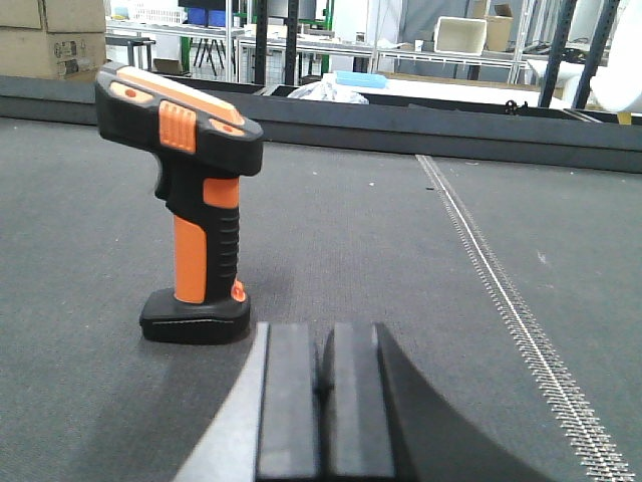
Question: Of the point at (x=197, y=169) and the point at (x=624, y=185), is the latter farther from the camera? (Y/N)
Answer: Y

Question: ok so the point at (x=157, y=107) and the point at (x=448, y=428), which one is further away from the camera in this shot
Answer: point at (x=157, y=107)

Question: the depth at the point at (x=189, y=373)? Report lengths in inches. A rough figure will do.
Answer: 13

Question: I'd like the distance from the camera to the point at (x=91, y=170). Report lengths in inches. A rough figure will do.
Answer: 28

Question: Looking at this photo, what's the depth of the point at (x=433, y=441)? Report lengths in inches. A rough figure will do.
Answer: 3

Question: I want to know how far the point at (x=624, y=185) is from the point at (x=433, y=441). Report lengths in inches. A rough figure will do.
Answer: 35

